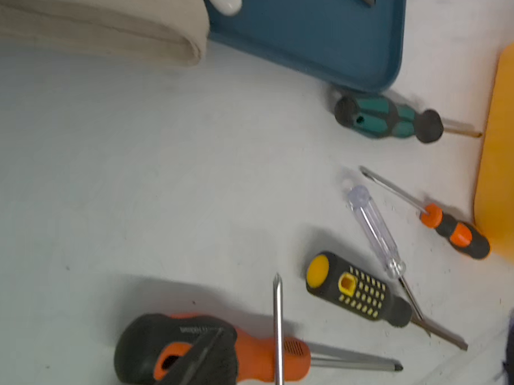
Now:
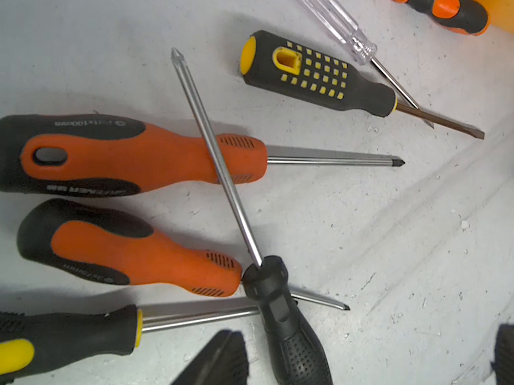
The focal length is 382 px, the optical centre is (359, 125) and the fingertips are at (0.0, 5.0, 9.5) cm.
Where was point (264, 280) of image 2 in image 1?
out of view
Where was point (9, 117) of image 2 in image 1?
[145, 317]
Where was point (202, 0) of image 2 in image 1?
[292, 213]
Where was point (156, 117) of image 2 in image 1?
[235, 311]
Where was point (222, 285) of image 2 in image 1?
out of view
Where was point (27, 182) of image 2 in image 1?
[149, 382]
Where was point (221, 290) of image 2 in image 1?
out of view
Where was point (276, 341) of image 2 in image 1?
out of view
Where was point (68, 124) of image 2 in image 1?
[188, 331]
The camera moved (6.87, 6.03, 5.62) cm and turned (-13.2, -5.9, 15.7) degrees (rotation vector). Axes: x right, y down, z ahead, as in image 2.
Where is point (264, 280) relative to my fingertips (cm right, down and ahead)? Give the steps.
Match in image 1: out of view, so can't triangulate
Depth ≈ 17.5 cm
Right of the camera ≈ -4.4 cm
Down from the camera ≈ 6.6 cm
From the fingertips = (right, down, depth) - fingertips = (-4.4, 6.6, 17.5) - (0.0, 5.0, 9.5) = (-4.4, 1.6, 8.0) cm
If I closed now, would that point be between the fingertips? no
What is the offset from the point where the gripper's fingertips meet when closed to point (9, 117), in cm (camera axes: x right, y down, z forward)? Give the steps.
Match in image 1: (145, 317)
Lens distortion: small
Without the rotation = (145, 317) rotated by (13.2, 5.9, -15.7) degrees = (250, 250)
Parallax in x = 250 - 9 = 241 px
Pixels from centre = 250 - 359 = -109 px
Depth = (focal length * move right - pixels from centre * move ahead) / parallax = (382 * 6.87 - (-109) * 5.62) / 241 = (2624.34 - (-612.58)) / 241 = 3236.92 / 241 = 13.4 cm
Right of the camera = (x - centre x) * depth / focal length = (9 - 359) * 13.4 / 382 = -12.3 cm
Down from the camera = (y - centre y) * depth / focal length = (117 - 125) * 13.4 / 382 = -0.3 cm
From the fingertips = (right, down, depth) - fingertips = (-12.3, -0.3, 13.4) - (0.0, 5.0, 9.5) = (-12.3, -5.3, 3.9) cm
If I closed now, would that point be between the fingertips? no
